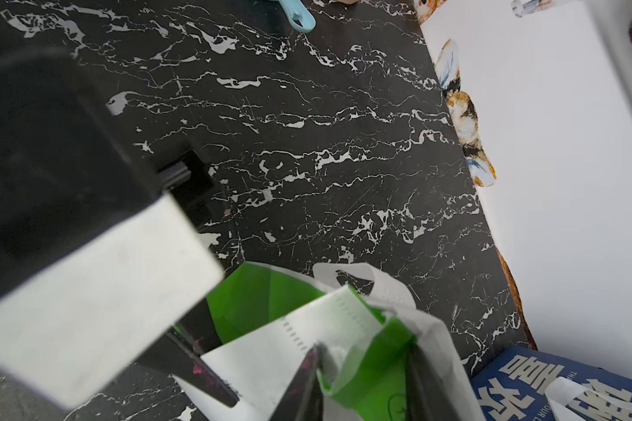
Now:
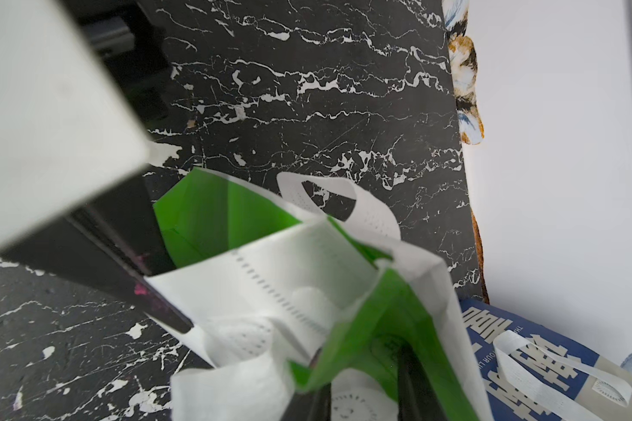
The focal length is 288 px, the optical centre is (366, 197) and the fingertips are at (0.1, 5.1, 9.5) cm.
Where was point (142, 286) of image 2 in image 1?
[199, 366]
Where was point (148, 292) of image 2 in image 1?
[203, 370]
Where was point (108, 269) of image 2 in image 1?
[174, 354]
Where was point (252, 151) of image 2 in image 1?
[280, 227]
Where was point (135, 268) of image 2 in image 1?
[193, 351]
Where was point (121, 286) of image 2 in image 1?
[183, 368]
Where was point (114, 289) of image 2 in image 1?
[178, 371]
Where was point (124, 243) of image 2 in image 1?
[186, 330]
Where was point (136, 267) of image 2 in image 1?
[194, 350]
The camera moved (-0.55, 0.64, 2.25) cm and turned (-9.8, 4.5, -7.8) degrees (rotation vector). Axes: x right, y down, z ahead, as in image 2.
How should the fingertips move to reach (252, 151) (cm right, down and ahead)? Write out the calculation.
In image 1: (280, 227)
Lens distortion: small, but non-square pixels can throw off triangulation
Estimated depth ≈ 30.3 cm
Right of the camera ≈ -12.0 cm
Down from the camera ≈ -4.5 cm
From the fingertips = (right, down, depth) - fingertips = (-12.0, -4.5, 30.3) - (0.1, 5.1, 9.5) = (-12.1, -9.6, 20.8) cm
Would closing now pinch that exact spot? no
